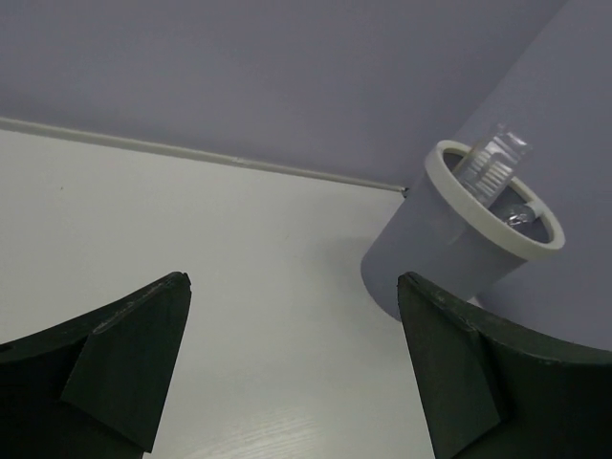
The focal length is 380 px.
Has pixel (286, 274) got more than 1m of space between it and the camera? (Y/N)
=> N.
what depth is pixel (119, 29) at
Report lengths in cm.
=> 54.9cm.
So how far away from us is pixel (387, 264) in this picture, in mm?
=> 665mm.
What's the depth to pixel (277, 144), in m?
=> 0.820m.
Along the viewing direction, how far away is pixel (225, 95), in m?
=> 0.686m.
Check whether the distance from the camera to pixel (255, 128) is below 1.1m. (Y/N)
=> Y.
